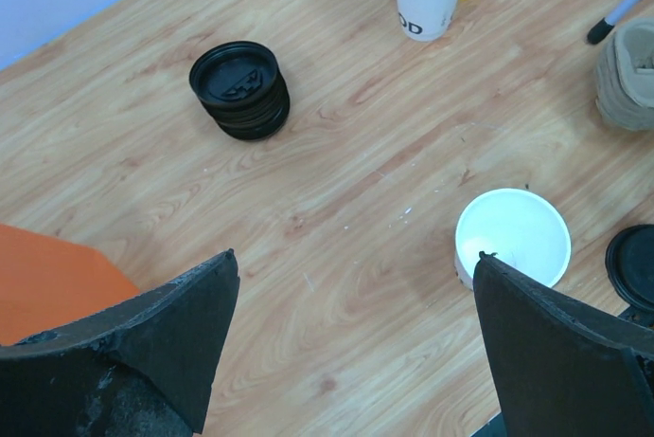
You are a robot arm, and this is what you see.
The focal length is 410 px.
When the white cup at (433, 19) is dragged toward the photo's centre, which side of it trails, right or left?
Right.
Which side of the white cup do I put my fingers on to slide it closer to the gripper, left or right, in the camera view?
Right.
